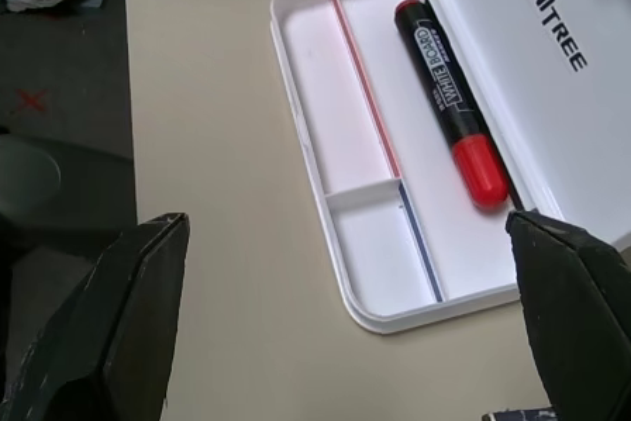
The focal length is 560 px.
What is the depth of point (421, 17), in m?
0.29
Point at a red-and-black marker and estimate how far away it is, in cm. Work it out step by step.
Location: (475, 155)
Opposite edges: (435, 111), (471, 96)
Apparent span = √((471 - 435)² + (111 - 96)²) = 39 px
True span ≈ 1.9 cm
Distance from the camera = focal length · true span / apparent span = 560 · 1.9 / 39 = 27.3 cm
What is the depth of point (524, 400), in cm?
21.8
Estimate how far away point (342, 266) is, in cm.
24.1
